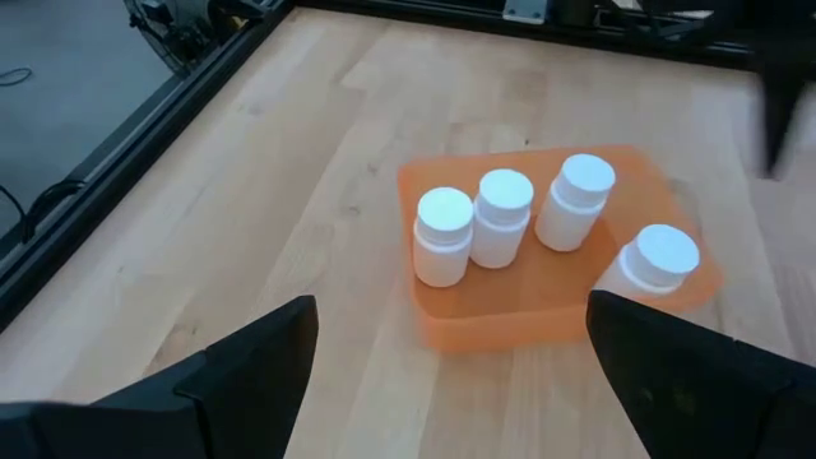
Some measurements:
<question>Looking down the gripper's axis, how far ahead of the tips is the basket at (511,324)?</question>
<answer>12.4 centimetres.</answer>
<question>Determine the left-right offset of the basket at (511,324) from the fingertips.</question>
<answer>5.1 centimetres right, approximately.</answer>
<question>To get the basket at (511,324) straight ahead of the gripper, up or down in its camera view?</question>
<answer>Move the hand down.</answer>
